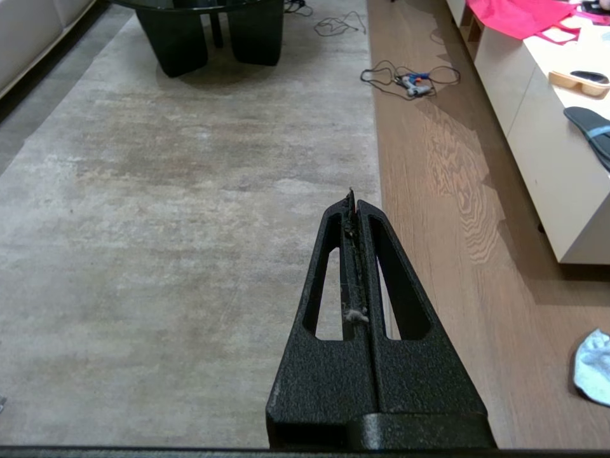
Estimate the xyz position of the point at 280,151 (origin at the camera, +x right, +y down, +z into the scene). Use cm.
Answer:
(-9.3, -30.2, 163.3)

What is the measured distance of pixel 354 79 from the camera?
198.8 centimetres

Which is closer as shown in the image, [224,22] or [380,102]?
[380,102]

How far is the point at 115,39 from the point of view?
2.298 metres

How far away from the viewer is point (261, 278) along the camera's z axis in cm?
123.8

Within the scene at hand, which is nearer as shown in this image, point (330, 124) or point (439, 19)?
point (330, 124)

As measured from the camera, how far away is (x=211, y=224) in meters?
1.382

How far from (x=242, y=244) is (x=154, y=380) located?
46.9 cm

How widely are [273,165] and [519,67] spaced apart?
924 mm

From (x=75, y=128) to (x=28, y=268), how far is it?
2.371 ft

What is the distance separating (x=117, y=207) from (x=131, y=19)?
158.3 centimetres

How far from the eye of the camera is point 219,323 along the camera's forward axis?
1.143 metres

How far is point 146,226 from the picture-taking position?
4.548 ft

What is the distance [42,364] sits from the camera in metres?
1.078

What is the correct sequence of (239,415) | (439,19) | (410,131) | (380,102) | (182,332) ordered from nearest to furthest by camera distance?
(239,415)
(182,332)
(410,131)
(380,102)
(439,19)

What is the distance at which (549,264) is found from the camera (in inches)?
49.31

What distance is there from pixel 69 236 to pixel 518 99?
5.119 feet

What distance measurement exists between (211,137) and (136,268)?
66.7 centimetres

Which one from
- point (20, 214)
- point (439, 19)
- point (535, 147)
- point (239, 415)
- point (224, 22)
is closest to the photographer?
point (239, 415)

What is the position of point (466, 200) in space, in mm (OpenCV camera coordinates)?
(573, -100, 1442)

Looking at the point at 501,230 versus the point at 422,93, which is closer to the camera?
the point at 501,230

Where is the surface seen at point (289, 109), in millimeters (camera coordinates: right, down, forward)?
(-65, -522, 1828)

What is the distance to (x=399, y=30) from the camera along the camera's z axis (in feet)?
7.700
